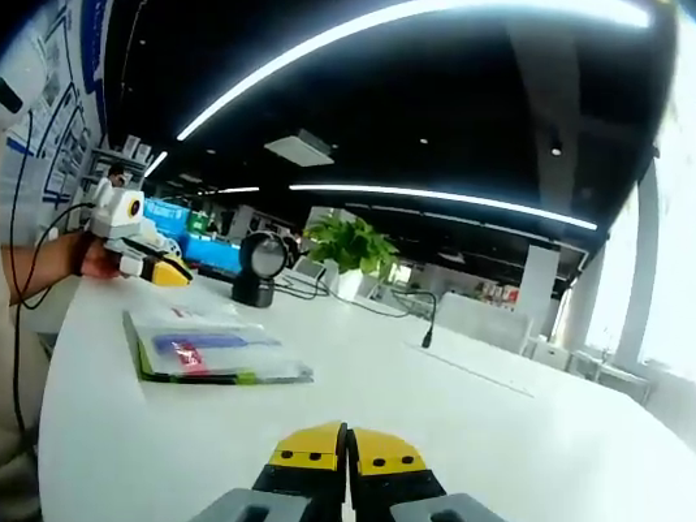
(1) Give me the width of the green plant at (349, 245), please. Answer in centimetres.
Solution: roughly 20.8cm
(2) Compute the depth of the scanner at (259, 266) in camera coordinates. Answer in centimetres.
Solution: About 47.3cm from the camera.
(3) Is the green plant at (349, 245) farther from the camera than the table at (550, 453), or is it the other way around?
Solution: That would be the green plant.
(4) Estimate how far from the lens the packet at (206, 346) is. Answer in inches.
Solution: 8.0in.
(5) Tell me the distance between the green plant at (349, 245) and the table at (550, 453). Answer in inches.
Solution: Estimated: 35.0in.
